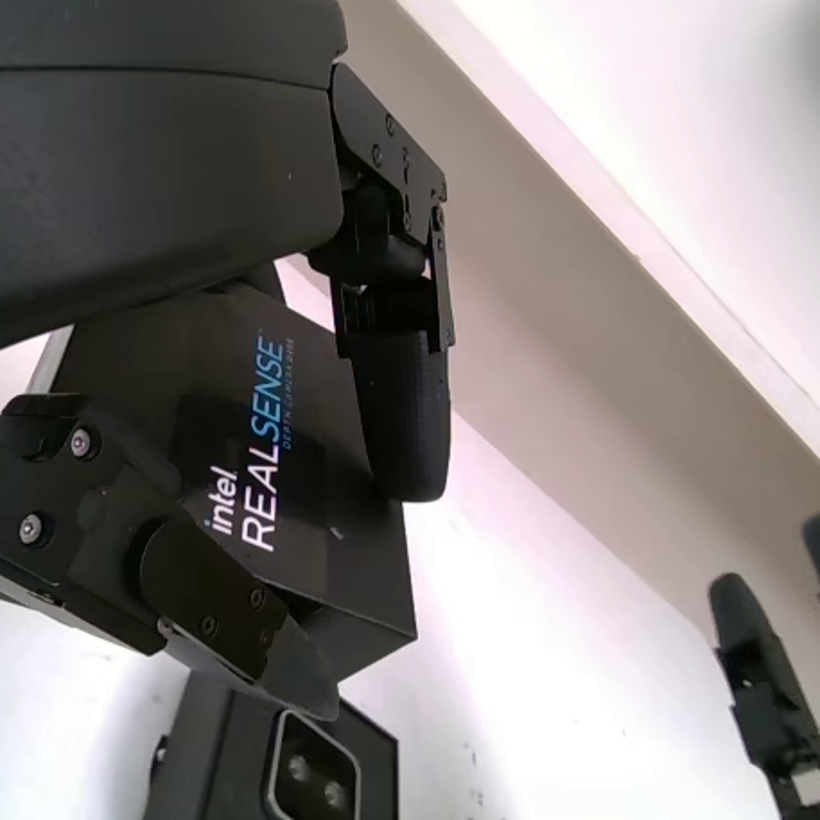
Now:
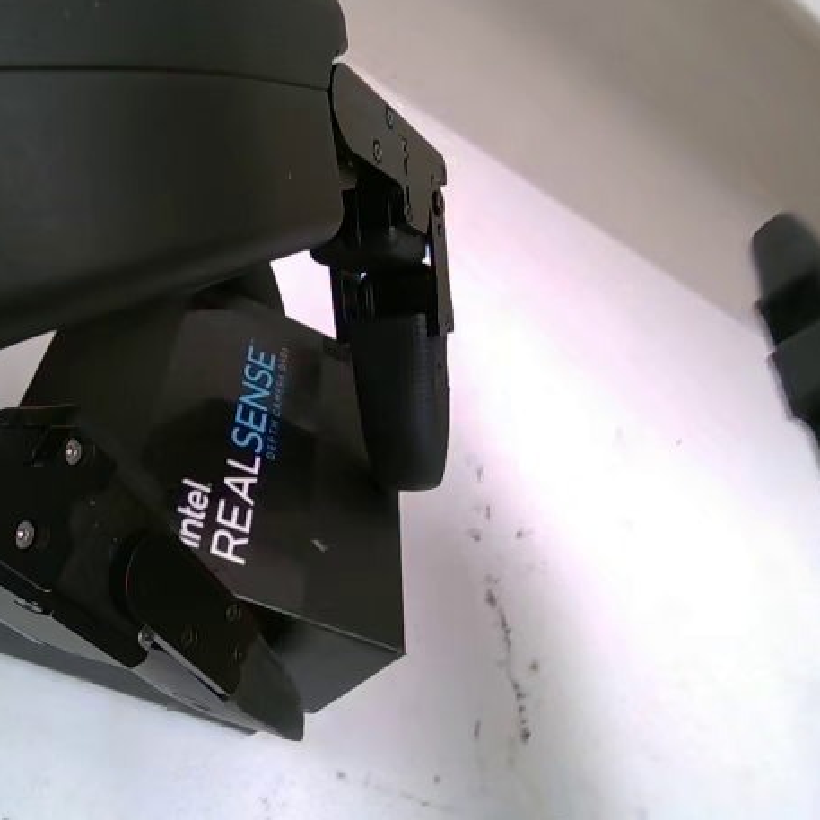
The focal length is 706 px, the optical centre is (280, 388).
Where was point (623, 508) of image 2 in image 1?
[577, 781]
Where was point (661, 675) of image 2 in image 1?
out of view
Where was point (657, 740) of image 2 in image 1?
out of view
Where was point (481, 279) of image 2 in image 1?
[472, 565]
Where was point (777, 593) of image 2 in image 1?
out of view
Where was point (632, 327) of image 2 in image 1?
[584, 609]
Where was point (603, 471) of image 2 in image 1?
[562, 745]
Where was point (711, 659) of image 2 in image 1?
out of view
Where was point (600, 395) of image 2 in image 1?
[559, 674]
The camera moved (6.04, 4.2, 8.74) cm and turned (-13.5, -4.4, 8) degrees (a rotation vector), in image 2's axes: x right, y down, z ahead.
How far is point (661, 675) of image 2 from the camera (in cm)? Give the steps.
Match in image 1: out of view, so can't triangulate
Estimated depth: about 28.3 cm
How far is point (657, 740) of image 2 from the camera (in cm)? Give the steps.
Match in image 1: out of view, so can't triangulate
Estimated depth: about 26.2 cm
